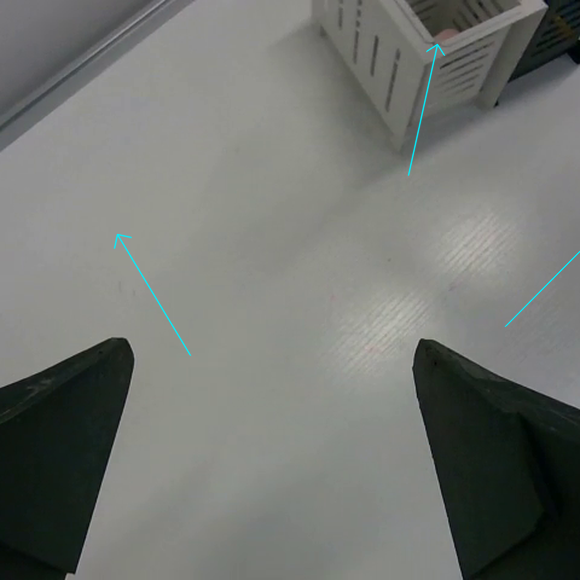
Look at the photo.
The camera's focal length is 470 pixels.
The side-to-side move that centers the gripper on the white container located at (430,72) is 4.7 inches to the right.
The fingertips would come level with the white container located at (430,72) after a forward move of 11.5 inches.
